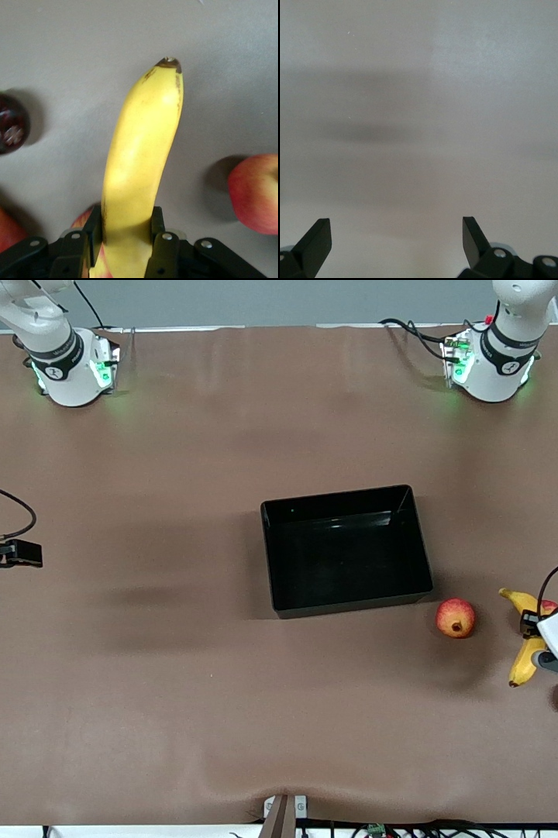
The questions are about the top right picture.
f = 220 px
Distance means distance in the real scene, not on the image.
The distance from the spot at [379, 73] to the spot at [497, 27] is 21.8 centimetres.
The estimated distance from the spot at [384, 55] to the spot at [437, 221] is 36.5 centimetres.
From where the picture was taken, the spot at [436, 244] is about 52.2 centimetres away.
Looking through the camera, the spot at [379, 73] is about 41.2 centimetres away.
